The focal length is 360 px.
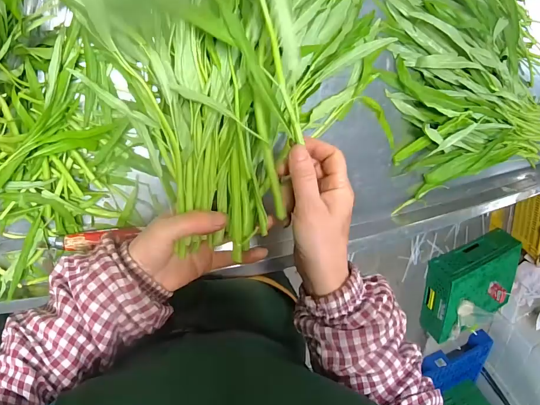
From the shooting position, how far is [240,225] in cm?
32.0

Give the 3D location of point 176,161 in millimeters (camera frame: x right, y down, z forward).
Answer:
(-86, -38, 325)

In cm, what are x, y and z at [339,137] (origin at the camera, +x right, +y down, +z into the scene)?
(9.4, -8.2, 46.2)

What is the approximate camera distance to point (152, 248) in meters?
0.287

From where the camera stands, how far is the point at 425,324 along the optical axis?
69.59 inches

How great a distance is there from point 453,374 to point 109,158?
2.566 metres

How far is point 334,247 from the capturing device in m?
0.302

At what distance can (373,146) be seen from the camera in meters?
0.481

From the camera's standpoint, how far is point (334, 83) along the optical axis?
43.9 centimetres

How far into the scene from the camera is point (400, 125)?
1.620 feet

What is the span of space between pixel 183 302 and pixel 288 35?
0.285 m

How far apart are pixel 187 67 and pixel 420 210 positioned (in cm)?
41.1

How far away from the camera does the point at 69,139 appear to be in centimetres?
32.5

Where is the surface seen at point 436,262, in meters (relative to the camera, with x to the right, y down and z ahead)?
(0.858, 0.278, 1.665)

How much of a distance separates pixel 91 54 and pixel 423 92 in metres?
0.416

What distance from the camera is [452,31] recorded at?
402mm

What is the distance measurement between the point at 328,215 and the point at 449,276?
1.605 meters
